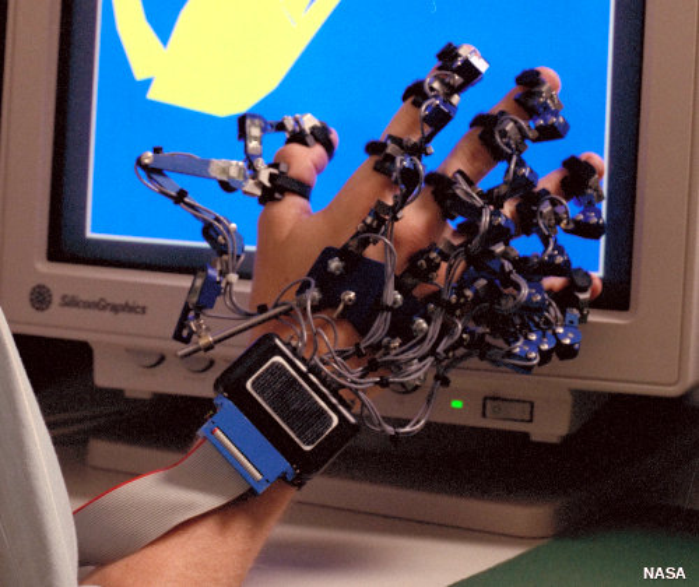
the monitor button near [508, 410] distance from viewpoint: 833 millimeters.
